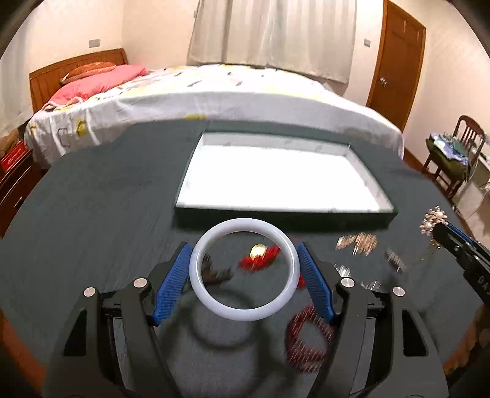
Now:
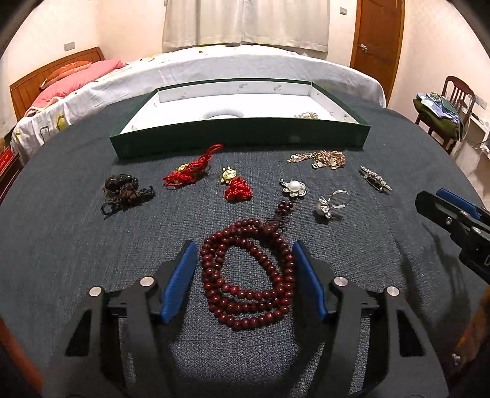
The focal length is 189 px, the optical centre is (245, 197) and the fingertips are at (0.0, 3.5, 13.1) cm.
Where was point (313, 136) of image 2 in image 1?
[355, 222]
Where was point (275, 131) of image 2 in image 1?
[329, 221]
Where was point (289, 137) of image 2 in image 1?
[338, 225]
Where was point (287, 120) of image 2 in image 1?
[339, 214]
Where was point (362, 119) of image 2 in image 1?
[391, 200]
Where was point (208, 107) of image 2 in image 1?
[256, 163]
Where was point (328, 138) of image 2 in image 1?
[364, 223]
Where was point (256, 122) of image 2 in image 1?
[317, 216]
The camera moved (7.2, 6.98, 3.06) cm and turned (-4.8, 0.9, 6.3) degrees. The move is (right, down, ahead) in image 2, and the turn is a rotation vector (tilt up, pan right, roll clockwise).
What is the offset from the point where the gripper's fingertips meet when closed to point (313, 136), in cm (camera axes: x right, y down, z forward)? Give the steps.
Match in image 1: (355, 222)
Lens distortion: too large to triangulate
Depth ≈ 20.1 cm
Right of the camera ≈ 7.9 cm
Down from the camera ≈ -7.2 cm
Offset = (right, down, depth) − fingertips = (7.9, -7.2, 20.1) − (0.0, 3.5, 13.1) = (7.9, -10.7, 7.0) cm
Between the fingers? no
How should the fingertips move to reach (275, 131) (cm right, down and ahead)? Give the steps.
Match in image 1: (329, 221)
Lens distortion: small
Corrected for the turn = (329, 221) rotated by (4.8, -0.9, -6.3) degrees = (326, 196)
Parallax in y = 196 − 131 = 65 px
Pixels from centre = 196 − 197 = -1 px
Depth = (focal length × move down − pixels from centre × move ahead) / parallax = (189 × 6.98 − (-1) × 3.06) / 65 = (1319.22 − (-3.06)) / 65 = 1322.28 / 65 = 20.3 cm
Right of the camera ≈ 3.4 cm
Down from the camera ≈ -7.5 cm
Offset = (right, down, depth) − fingertips = (3.4, -7.5, 20.3) − (0.0, 3.5, 13.1) = (3.4, -11.0, 7.2) cm
Between the fingers? no
